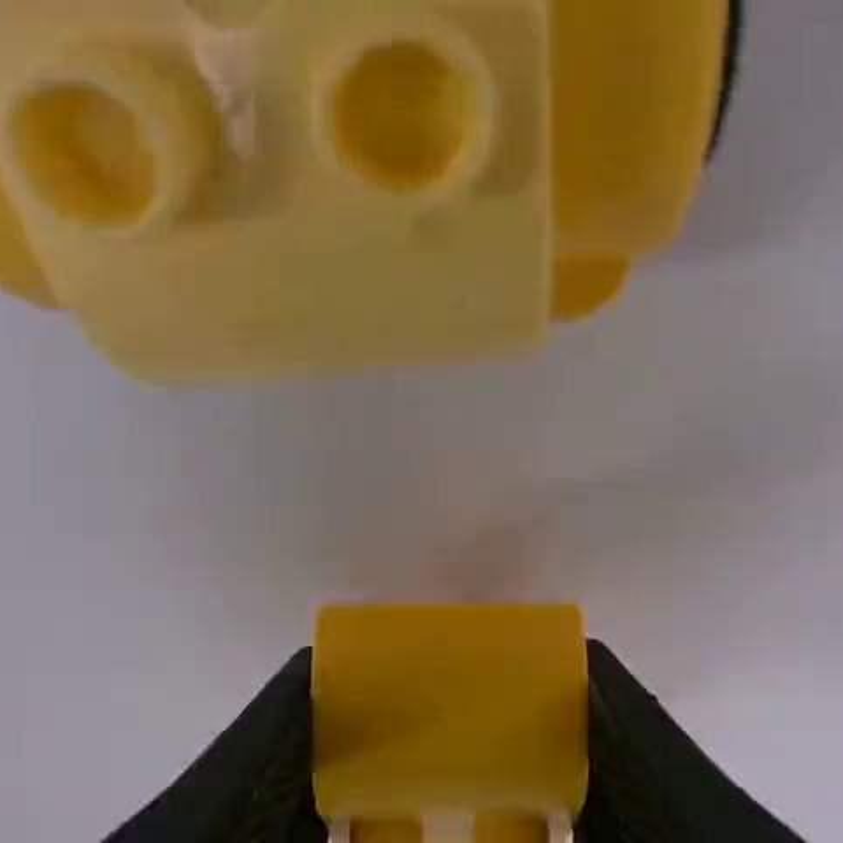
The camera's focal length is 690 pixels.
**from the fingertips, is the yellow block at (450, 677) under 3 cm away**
yep

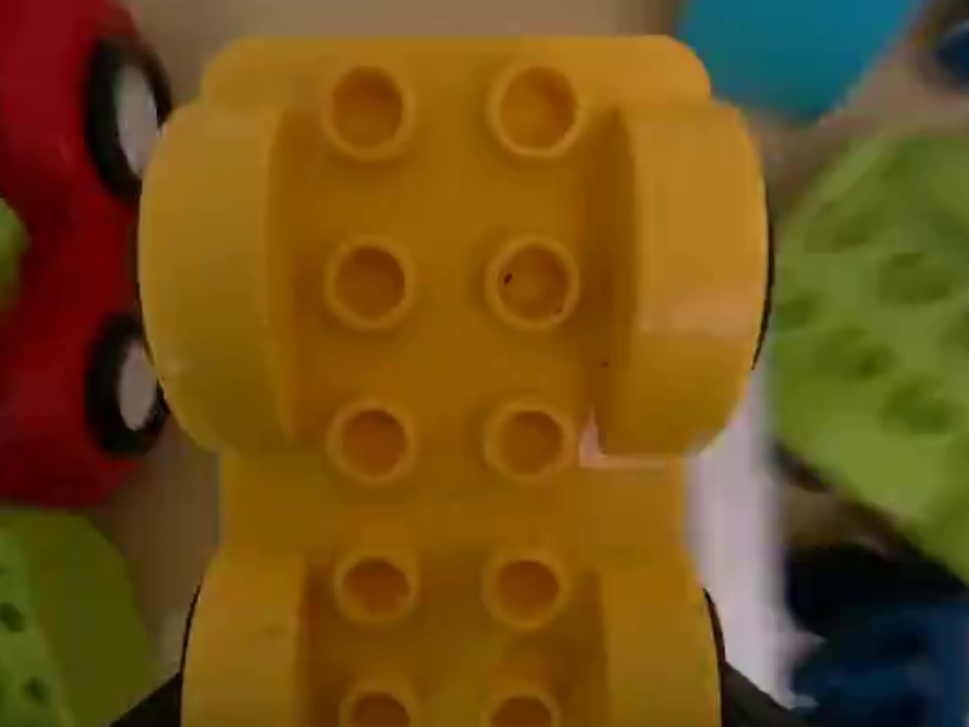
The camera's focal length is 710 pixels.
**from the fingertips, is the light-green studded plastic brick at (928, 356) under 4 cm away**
nope

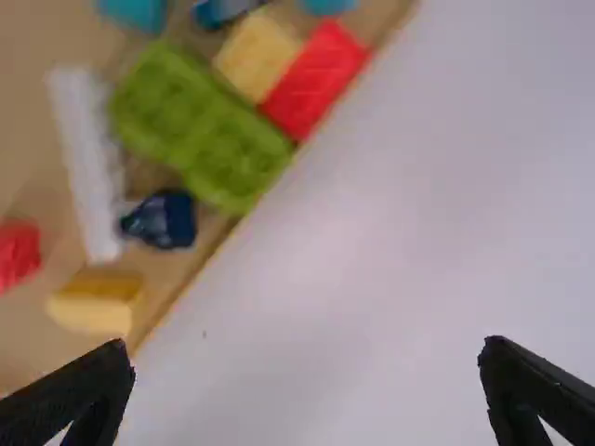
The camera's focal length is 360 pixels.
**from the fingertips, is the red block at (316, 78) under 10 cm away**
nope

